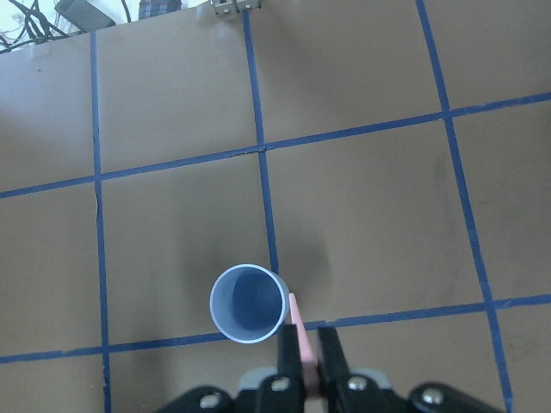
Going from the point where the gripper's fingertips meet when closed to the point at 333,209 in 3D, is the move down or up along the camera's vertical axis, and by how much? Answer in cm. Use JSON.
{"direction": "up", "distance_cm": 5.3}

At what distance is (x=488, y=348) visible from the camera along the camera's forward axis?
0.45 meters

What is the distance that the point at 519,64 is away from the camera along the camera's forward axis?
0.50m

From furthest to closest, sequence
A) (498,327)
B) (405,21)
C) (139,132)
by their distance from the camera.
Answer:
1. (139,132)
2. (405,21)
3. (498,327)

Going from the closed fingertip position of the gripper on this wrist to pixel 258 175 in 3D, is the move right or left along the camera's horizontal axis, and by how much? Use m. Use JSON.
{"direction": "left", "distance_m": 0.040}

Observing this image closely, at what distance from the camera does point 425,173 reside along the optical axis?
1.634 ft

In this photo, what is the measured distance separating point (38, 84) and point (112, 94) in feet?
0.44

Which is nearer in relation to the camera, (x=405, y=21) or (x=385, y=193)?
(x=385, y=193)

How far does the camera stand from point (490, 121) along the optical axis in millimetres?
495

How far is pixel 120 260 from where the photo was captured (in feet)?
1.81

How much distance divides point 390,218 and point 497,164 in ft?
0.47

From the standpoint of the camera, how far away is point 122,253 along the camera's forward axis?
0.55 meters

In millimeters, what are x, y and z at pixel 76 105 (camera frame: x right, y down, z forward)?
(-312, -151, 606)

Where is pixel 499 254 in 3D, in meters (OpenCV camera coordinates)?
(0.258, 0.059, 0.467)

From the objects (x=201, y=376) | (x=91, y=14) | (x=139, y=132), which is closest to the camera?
(x=201, y=376)

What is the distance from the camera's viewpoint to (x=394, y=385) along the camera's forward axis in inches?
18.24

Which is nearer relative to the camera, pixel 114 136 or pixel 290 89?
pixel 290 89

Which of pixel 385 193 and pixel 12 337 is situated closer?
pixel 385 193

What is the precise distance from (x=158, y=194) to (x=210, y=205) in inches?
3.08

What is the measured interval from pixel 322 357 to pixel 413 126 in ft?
1.43

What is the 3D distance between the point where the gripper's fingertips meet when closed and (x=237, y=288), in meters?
0.33

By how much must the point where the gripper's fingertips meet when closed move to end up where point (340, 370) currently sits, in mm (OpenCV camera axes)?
(8, -9, -37)

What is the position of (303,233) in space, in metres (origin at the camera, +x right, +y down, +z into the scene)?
(0.030, 0.038, 0.512)

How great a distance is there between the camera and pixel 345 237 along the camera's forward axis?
502mm

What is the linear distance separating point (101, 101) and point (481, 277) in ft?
1.89

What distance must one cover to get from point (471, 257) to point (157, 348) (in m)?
0.41

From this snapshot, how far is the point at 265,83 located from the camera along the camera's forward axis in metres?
0.56
